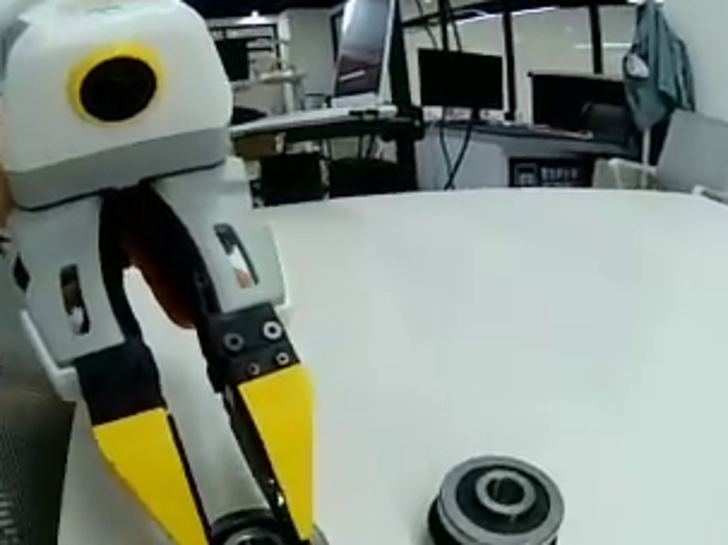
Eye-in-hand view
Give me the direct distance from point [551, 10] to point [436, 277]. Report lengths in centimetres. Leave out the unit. 413.8
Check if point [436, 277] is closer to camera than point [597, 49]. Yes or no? Yes.
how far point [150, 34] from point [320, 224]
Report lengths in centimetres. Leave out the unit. 42.0
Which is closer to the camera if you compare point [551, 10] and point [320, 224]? point [320, 224]
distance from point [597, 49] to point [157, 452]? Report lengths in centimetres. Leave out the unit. 402.7
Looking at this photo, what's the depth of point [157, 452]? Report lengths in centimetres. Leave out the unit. 11.4
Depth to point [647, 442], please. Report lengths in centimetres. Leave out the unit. 19.5
